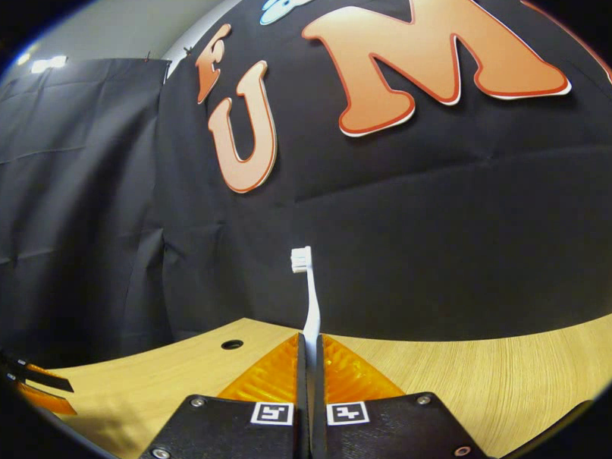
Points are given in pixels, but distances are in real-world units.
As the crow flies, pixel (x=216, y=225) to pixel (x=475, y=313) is 60.3 centimetres.
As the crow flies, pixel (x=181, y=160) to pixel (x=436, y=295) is 76.4 centimetres.
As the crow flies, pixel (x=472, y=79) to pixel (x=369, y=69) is 15.2 centimetres.
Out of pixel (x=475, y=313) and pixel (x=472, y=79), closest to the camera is pixel (x=472, y=79).
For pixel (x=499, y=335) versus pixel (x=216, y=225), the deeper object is pixel (x=216, y=225).
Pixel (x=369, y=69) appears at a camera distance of 27.8 centimetres.
